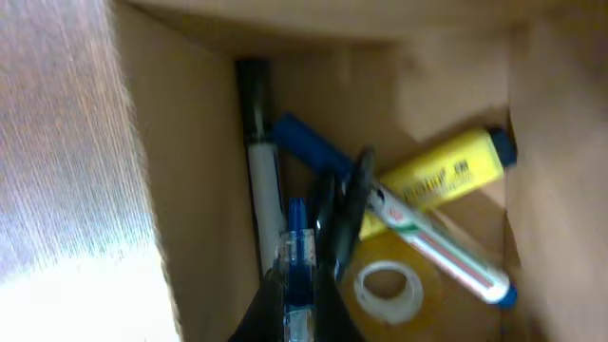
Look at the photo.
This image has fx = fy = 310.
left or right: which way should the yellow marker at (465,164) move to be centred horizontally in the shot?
left
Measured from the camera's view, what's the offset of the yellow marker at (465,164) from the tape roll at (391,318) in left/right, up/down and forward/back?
right by 2.3 centimeters, up by 8.9 centimeters, back by 3.8 centimeters
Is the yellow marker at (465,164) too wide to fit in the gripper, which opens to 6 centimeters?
no
